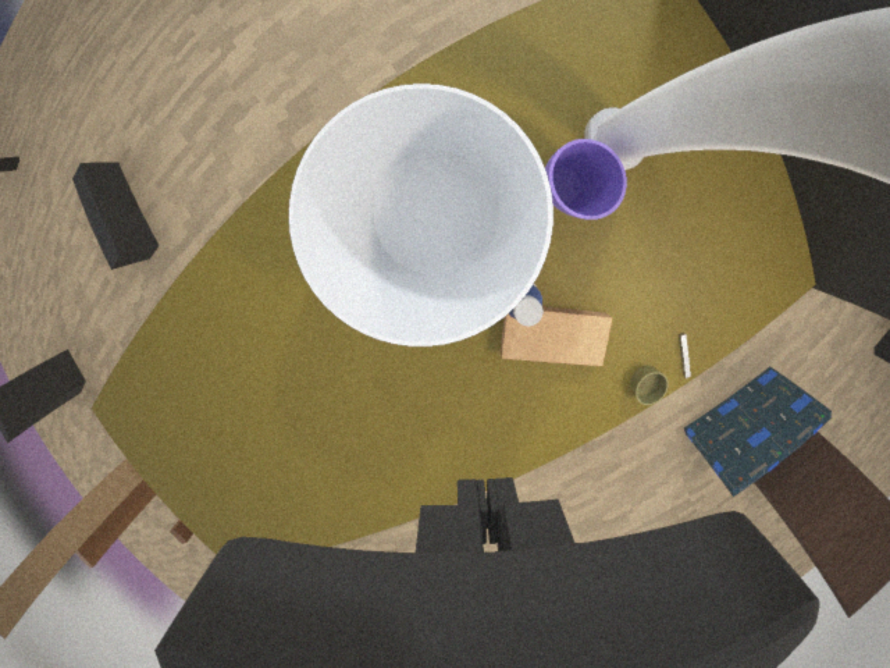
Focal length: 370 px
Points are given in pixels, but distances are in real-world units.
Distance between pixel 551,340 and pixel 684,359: 10 inches
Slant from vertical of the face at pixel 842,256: 0 deg
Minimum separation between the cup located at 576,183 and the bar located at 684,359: 11 inches
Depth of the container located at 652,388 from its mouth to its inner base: 1 inch
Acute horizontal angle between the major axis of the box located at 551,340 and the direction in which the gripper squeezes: 5 deg
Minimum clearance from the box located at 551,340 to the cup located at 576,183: 5 inches
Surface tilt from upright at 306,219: 3 deg
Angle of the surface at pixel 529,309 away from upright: 90 deg
